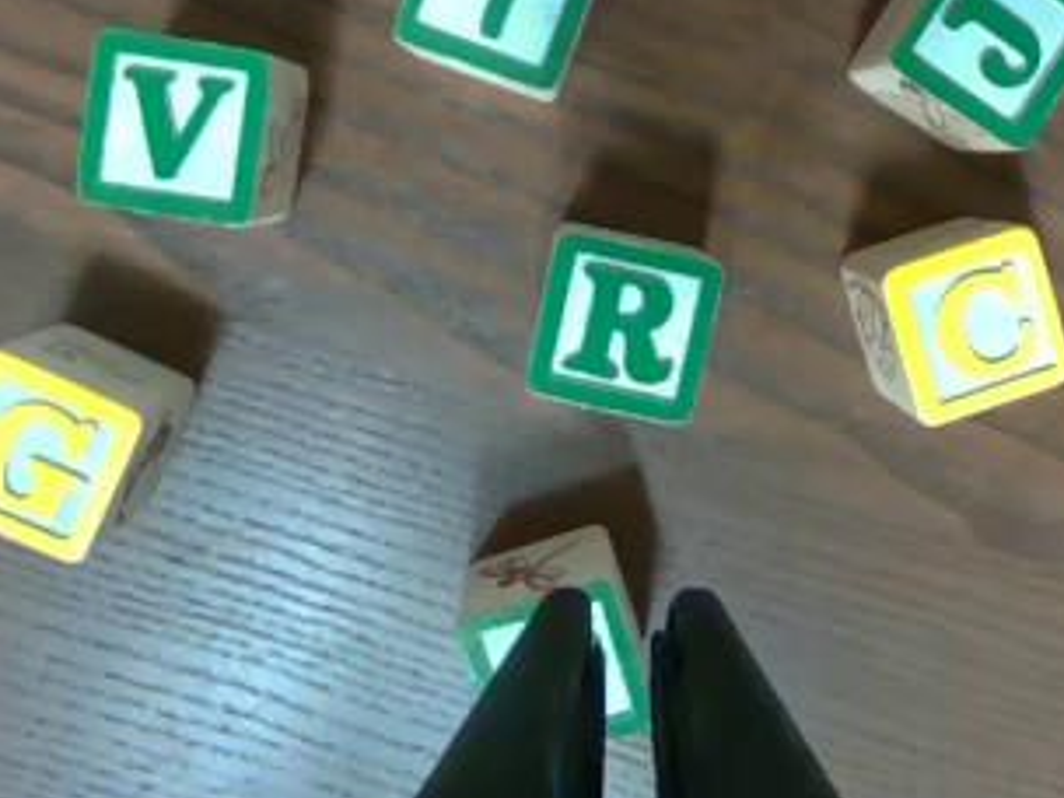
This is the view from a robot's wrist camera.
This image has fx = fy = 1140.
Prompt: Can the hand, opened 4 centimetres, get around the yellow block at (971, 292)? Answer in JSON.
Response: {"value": true}

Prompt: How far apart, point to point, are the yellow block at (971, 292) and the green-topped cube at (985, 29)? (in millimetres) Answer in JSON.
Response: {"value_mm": 46}

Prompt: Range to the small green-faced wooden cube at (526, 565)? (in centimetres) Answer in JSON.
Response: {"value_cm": 22.1}

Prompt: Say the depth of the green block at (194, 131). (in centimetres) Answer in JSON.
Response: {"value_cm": 19.2}

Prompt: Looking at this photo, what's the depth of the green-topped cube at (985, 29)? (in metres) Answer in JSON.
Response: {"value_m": 0.199}

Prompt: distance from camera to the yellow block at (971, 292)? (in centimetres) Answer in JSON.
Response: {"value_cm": 20.2}

